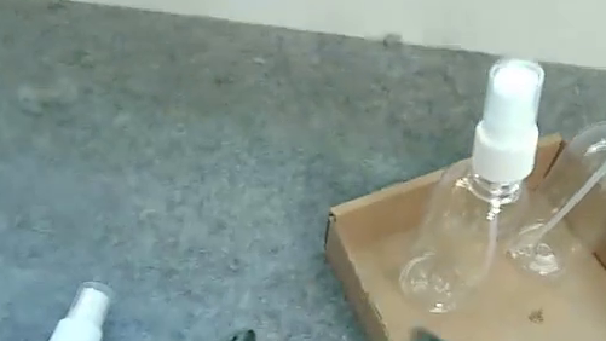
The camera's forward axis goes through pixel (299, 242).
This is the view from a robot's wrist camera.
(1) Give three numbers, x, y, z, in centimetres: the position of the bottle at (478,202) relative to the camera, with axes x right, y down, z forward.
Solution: (7.5, -1.7, 23.2)
